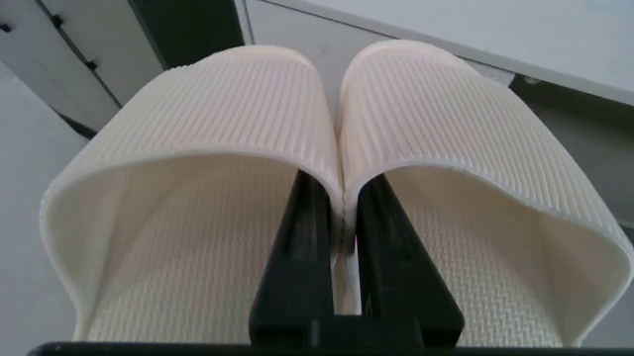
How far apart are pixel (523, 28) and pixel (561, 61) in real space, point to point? about 2.3 inches
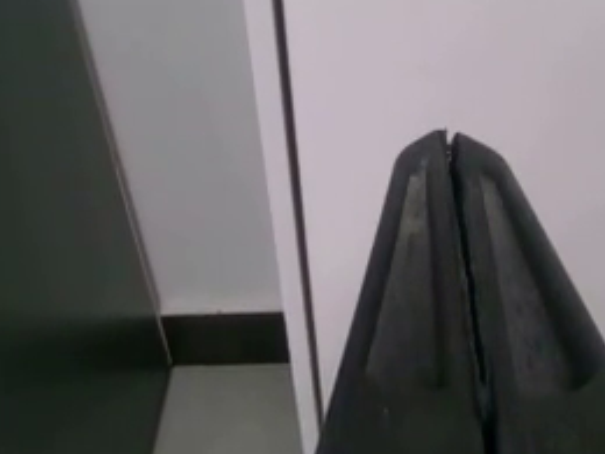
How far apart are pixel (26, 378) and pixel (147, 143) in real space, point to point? about 8.2 inches
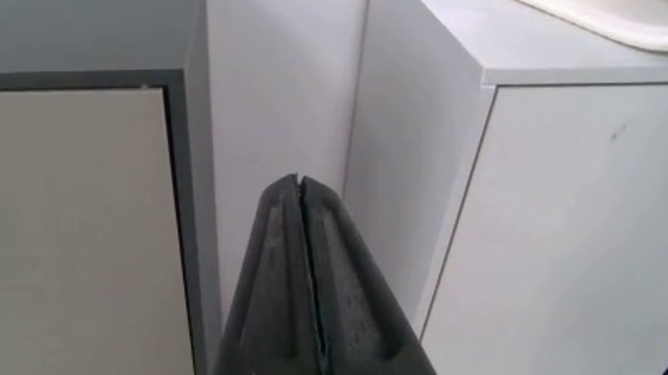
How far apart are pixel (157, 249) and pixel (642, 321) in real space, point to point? about 15.3 inches
